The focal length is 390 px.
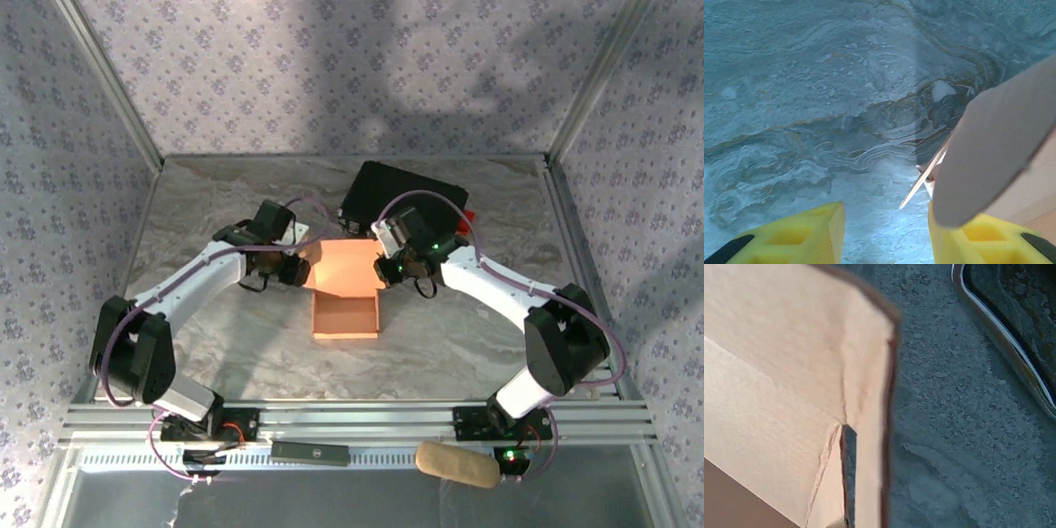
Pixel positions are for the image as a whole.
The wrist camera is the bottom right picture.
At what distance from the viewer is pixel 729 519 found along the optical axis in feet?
0.61

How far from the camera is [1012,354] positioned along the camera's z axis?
0.19 m

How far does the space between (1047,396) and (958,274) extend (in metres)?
0.07

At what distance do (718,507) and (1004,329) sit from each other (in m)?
0.16

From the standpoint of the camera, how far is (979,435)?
0.20 meters

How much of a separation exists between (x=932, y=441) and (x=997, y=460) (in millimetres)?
32

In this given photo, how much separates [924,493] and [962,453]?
2.7 centimetres

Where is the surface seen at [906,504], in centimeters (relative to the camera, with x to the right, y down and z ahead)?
(1.2, 5.3, 19.2)

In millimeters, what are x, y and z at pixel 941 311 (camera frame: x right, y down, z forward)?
(31, -43, 204)

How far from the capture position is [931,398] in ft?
0.65

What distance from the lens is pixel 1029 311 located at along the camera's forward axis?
20.3 centimetres

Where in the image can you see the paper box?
(713, 364)

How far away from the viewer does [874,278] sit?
207 millimetres

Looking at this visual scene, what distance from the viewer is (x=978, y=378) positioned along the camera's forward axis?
0.654ft

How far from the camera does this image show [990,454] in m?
0.19
